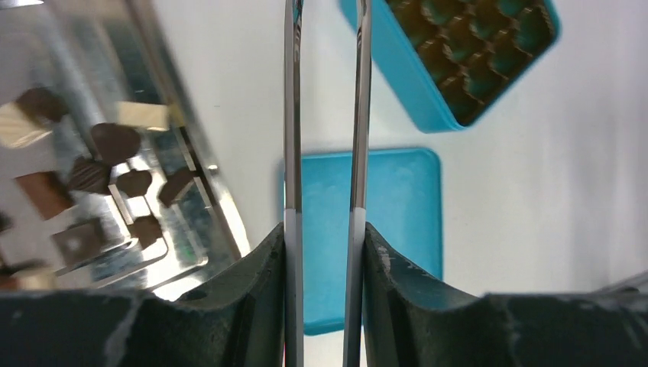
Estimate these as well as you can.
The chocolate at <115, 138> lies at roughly 259 mm from the camera.
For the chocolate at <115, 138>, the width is 31 mm.
